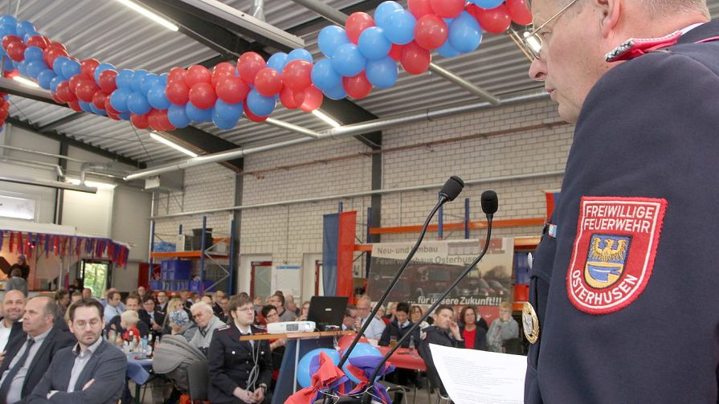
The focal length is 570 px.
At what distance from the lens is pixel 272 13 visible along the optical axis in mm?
9428

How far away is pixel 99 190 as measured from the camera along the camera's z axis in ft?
62.4

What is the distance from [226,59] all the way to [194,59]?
1162 mm

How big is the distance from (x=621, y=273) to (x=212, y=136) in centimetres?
1575

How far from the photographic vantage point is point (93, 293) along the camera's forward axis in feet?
60.3

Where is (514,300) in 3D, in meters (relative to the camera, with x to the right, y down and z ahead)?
(2.69, 1.71, 9.82)

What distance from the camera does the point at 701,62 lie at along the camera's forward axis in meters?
0.50

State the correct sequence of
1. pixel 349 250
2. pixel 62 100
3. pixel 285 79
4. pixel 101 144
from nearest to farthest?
pixel 285 79, pixel 62 100, pixel 349 250, pixel 101 144

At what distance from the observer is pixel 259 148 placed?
45.4ft

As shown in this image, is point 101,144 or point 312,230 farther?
point 101,144

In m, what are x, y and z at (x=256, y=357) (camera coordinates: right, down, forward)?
(-0.98, 1.48, 5.44)

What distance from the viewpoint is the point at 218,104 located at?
5040 millimetres

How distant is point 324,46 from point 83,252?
509 inches

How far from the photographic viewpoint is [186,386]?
17.0 ft

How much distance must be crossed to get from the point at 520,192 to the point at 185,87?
8068 millimetres

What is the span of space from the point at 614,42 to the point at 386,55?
379cm

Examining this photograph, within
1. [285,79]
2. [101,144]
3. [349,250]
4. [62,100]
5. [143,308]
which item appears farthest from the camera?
[101,144]

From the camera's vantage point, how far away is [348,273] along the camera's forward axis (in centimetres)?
1248

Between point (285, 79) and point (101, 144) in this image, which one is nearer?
point (285, 79)

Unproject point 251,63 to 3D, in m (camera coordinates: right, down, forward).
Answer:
(-0.92, -1.18, 4.84)

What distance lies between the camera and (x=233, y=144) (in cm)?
1594

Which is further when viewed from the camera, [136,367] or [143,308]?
[143,308]

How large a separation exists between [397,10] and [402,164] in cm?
939
